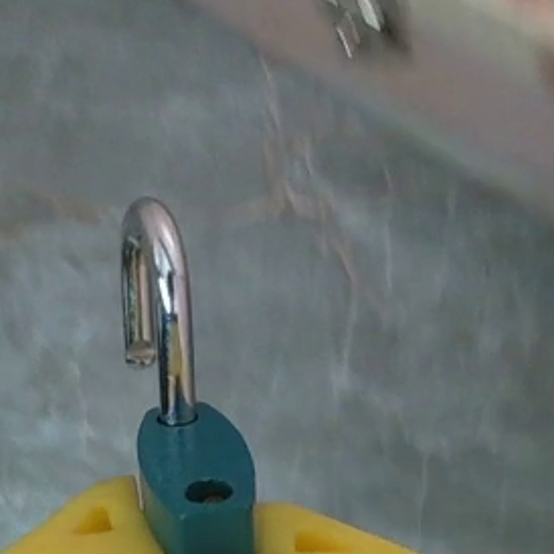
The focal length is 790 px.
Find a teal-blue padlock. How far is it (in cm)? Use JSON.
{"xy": [193, 453], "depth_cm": 8.2}
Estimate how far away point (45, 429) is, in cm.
21.8
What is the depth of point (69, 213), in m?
0.234
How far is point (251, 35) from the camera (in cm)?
23.4
